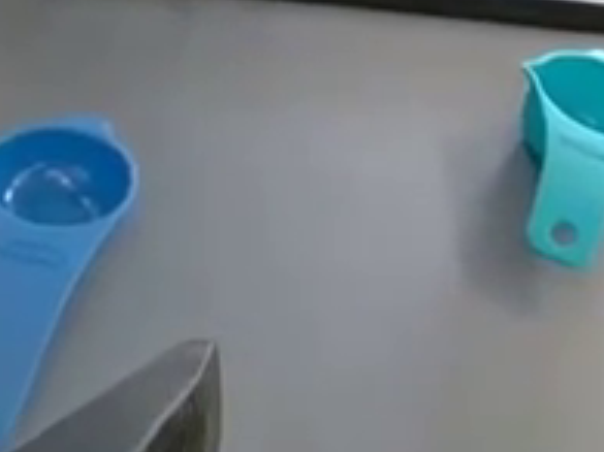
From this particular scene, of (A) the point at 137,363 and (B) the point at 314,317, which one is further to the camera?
(B) the point at 314,317

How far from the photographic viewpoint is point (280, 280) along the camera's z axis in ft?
1.210

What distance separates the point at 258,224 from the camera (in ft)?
1.272

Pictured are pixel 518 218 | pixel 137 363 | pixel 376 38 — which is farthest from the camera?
pixel 376 38

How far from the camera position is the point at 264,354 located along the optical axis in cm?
34.4

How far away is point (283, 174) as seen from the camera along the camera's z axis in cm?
41.0

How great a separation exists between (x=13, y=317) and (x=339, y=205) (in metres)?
0.144

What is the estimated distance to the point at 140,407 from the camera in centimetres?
8.8

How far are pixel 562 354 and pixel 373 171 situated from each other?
110mm

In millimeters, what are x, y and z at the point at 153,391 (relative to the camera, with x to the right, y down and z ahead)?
(-13, 15, 92)

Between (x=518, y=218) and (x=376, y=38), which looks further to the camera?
(x=376, y=38)

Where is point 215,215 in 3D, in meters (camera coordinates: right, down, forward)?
(-0.032, -0.004, 0.385)

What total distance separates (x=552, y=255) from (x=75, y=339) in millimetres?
185

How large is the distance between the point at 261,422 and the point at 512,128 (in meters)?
0.216

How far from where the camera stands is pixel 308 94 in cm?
45.5

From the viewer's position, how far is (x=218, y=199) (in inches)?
15.45

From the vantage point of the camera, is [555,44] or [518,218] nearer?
[518,218]

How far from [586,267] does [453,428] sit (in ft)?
0.369

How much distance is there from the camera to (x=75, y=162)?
0.363 metres

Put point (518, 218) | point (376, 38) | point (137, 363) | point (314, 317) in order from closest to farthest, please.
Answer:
point (137, 363), point (314, 317), point (518, 218), point (376, 38)

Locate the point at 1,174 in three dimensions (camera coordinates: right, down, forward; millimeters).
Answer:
(-103, -18, 353)

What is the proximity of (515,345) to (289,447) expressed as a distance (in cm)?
10.3

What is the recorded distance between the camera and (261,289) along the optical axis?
14.35 inches
